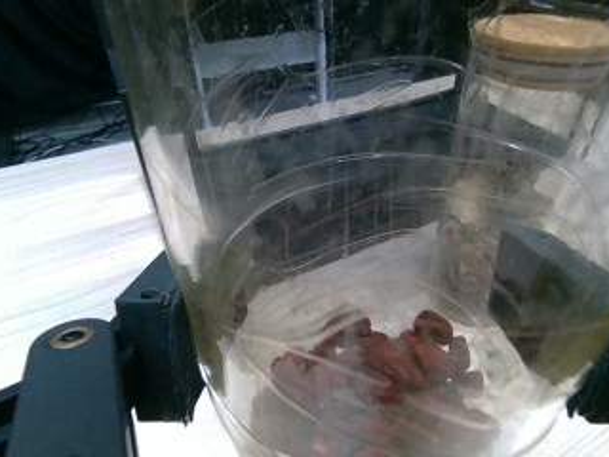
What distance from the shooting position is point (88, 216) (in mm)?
350

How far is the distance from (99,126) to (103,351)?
2.31 metres

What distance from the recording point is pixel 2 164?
168.6cm

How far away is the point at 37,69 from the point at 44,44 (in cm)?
12.3

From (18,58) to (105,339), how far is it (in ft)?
7.69

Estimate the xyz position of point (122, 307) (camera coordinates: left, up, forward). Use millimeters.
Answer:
(32, -14, 74)

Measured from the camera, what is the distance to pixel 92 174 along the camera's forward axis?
41.1 cm

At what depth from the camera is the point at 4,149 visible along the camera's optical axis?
5.815 feet

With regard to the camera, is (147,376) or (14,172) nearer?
(147,376)

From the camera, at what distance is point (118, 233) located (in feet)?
1.08

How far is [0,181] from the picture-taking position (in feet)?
1.34

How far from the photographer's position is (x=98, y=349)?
2.59 inches

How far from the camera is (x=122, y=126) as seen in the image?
2.10 m

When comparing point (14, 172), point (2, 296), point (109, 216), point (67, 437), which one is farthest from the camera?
point (14, 172)

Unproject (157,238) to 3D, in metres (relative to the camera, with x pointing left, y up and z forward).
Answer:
(0.112, -0.008, 0.322)

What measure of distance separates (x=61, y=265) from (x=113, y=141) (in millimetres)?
1911

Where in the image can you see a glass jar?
[375,286]

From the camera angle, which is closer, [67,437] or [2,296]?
[67,437]
